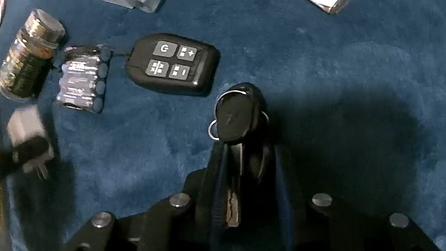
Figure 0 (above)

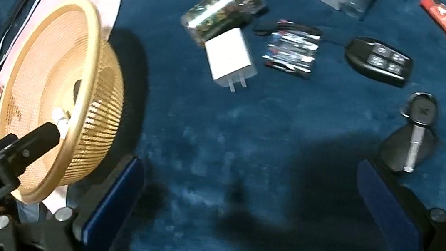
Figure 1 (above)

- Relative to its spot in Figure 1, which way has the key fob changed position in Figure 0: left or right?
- Left
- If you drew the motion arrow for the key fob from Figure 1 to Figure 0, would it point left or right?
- Left
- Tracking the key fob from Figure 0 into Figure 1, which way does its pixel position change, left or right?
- Right
